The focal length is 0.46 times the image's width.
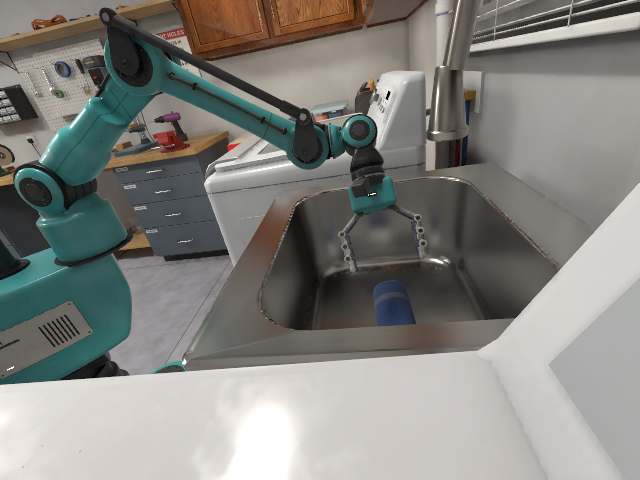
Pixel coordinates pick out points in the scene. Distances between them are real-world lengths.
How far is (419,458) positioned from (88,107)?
0.734m

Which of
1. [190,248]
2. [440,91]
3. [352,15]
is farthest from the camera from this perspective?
[190,248]

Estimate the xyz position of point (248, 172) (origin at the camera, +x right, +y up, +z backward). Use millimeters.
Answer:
(-227, 215, -970)

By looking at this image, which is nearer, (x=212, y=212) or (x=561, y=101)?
(x=561, y=101)

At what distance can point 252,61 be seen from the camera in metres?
2.316

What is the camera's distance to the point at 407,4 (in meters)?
1.623

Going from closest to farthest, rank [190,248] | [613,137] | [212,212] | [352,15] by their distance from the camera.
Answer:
[613,137] → [352,15] → [212,212] → [190,248]

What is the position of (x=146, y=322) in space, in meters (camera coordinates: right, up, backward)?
(-1.103, -0.525, -1.938)

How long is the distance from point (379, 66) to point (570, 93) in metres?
1.920

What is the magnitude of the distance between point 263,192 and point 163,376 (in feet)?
2.473

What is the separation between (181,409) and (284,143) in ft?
1.504

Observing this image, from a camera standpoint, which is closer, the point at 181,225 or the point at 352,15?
the point at 352,15

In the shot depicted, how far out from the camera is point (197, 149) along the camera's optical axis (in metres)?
2.055

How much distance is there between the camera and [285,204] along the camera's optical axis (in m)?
0.813

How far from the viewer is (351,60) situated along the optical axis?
2.257 metres

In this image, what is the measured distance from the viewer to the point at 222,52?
203.6cm

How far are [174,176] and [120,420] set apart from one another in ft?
7.169

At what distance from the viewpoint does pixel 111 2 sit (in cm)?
220.9

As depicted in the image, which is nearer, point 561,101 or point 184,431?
point 184,431

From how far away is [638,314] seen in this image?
140 millimetres

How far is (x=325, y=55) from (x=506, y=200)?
210.9 cm

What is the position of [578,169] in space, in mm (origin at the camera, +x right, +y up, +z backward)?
(523, 143, -617)

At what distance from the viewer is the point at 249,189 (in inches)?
38.97
